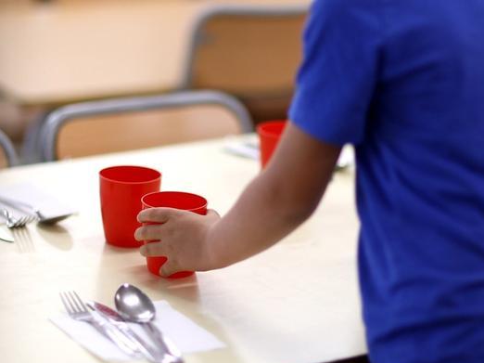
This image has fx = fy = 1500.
I'd like the distance from the camera to the white paper napkin located at (163, 322). Use metres. Number only. 1.59
Let me know the depth of the red plastic cup located at (174, 203). Use metres. Number only. 1.78
how wide the red plastic cup located at (174, 203) is? Use metres. Number only. 0.08
how big is the white paper napkin located at (163, 322) lengthwise
Use metres. Number only. 0.18
How far off is the spoon located at (145, 317) from whoever took this picture? Use metres. Number only. 1.59
